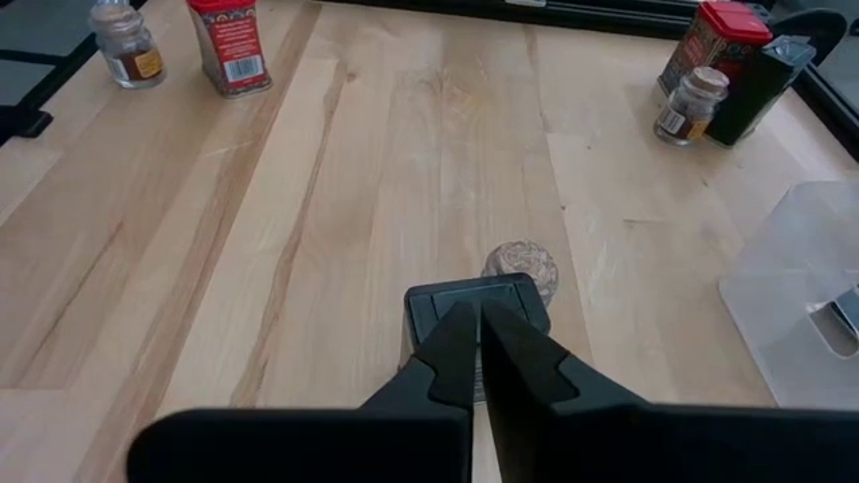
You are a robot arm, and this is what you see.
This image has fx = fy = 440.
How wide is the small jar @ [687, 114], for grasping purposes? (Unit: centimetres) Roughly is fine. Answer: 4 centimetres
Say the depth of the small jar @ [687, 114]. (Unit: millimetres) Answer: 381 millimetres
